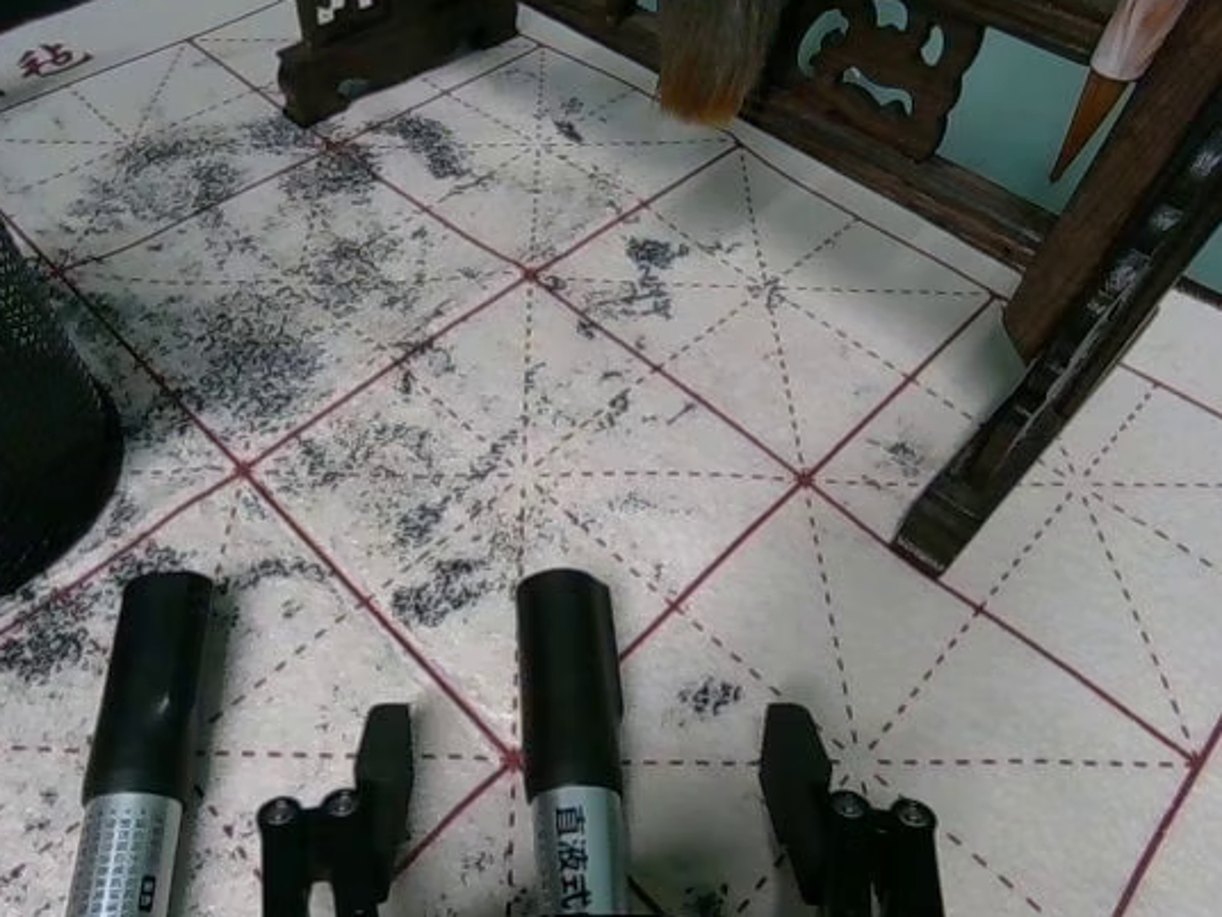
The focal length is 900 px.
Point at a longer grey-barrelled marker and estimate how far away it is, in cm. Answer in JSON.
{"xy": [144, 769], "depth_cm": 16.3}
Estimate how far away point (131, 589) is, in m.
0.19
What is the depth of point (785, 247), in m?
0.28
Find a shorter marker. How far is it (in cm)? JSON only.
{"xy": [573, 749], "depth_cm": 16.7}
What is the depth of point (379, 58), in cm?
31.6
